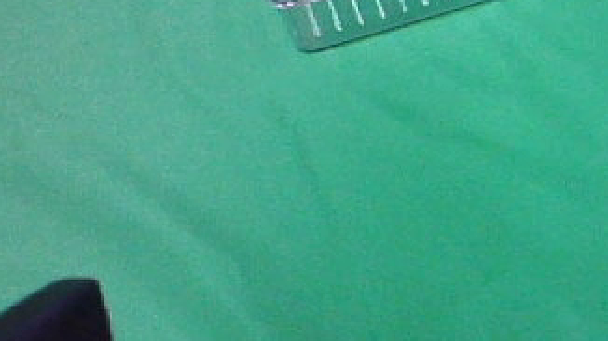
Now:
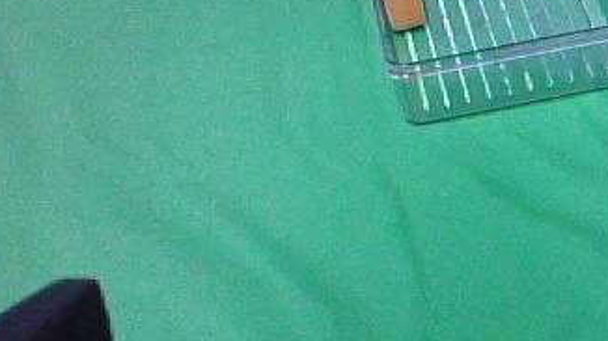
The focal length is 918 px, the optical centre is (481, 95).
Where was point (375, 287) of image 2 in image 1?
[281, 230]
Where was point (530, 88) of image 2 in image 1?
[425, 3]
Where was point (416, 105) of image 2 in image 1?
[306, 32]
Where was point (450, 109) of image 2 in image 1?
[343, 32]
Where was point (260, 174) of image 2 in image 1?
[143, 121]
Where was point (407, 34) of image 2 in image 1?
out of view
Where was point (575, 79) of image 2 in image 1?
out of view
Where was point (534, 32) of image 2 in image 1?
out of view
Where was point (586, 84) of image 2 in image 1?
out of view
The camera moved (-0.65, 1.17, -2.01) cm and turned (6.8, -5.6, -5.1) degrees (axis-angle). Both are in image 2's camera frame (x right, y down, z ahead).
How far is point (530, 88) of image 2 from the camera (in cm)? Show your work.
In image 1: (425, 3)
Lens distortion: small
Corrected for the turn = (425, 3) rotated by (-6.8, 5.6, 5.1) degrees = (518, 112)
Disparity in y = 112 - 88 = 24 px
Pixels from centre = 112 - 95 = 17 px
Depth = (focal length * move down - pixels from centre * move ahead) / disparity = (918 * 1.17 - 17 * (-2.01)) / 24 = (1074.06 - (-34.17)) / 24 = 1108.23 / 24 = 46.2 cm
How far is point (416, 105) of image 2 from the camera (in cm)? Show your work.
In image 1: (306, 32)
Lens distortion: small
Corrected for the turn = (306, 32) rotated by (-6.8, 5.6, 5.1) degrees = (399, 130)
Disparity in y = 130 - 105 = 25 px
Pixels from centre = 130 - 95 = 35 px
Depth = (focal length * move down - pixels from centre * move ahead) / disparity = (918 * 1.17 - 35 * (-2.01)) / 25 = (1074.06 - (-70.35)) / 25 = 1144.41 / 25 = 45.8 cm
